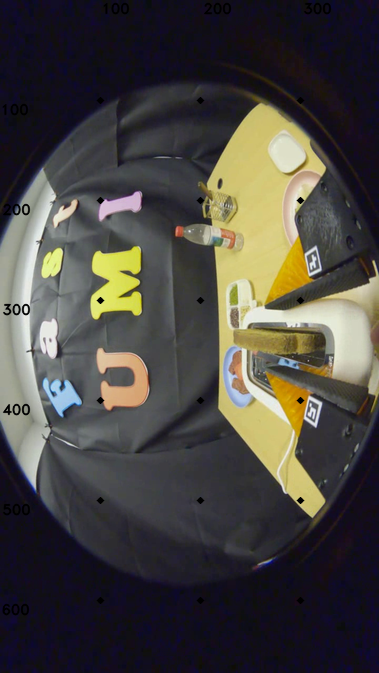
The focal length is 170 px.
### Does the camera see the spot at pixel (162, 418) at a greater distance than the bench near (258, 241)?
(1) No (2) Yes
2

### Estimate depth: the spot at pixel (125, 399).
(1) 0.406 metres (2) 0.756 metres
2

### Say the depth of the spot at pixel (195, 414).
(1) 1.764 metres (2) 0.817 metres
2

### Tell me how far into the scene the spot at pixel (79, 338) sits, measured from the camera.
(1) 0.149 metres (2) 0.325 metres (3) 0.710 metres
3

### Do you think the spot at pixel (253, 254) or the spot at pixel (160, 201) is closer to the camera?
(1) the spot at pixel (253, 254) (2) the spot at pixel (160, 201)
1

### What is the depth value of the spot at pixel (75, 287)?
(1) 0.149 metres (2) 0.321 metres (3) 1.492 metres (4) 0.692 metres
4

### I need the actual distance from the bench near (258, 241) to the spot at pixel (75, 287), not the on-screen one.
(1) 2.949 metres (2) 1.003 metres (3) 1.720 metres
2

